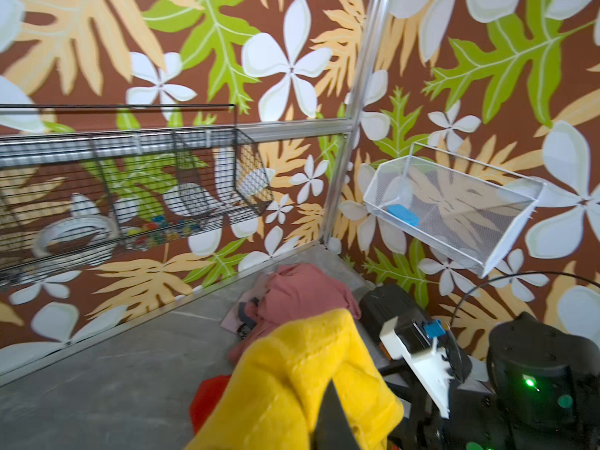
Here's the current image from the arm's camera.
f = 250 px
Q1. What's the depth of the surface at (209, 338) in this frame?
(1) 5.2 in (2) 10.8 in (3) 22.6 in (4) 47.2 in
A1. 3

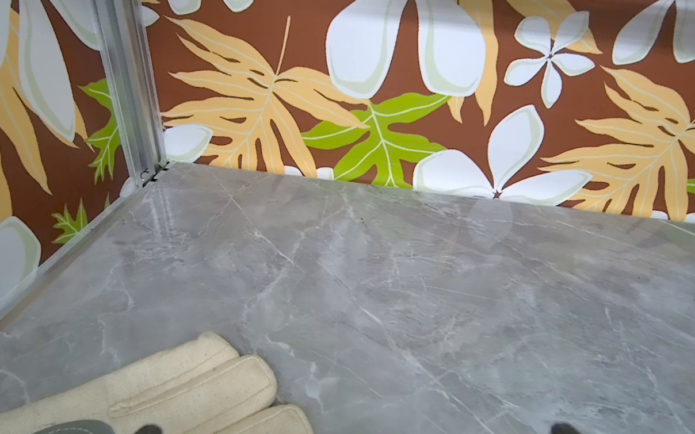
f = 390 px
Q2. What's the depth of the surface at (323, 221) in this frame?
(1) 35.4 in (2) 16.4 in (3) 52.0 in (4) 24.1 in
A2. 2

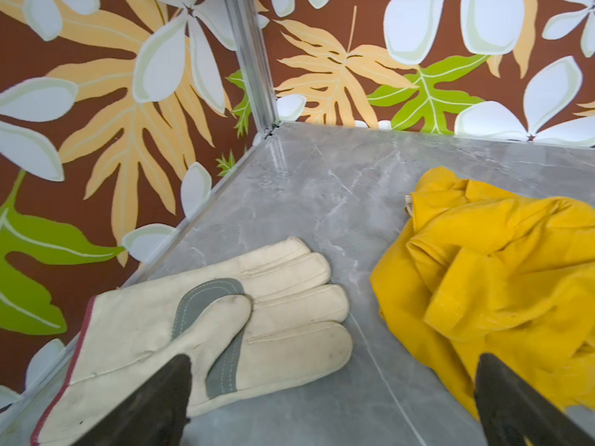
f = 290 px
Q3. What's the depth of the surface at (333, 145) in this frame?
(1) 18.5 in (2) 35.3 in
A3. 1

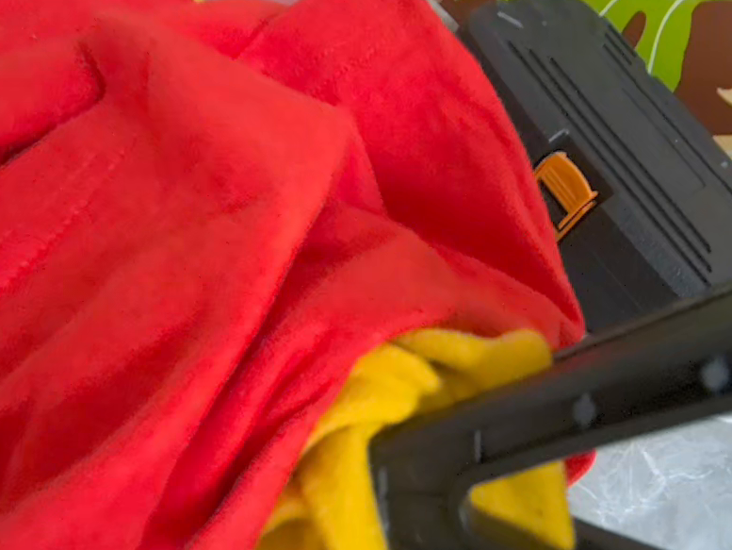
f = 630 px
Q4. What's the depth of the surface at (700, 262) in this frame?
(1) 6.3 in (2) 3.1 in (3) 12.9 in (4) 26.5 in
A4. 3

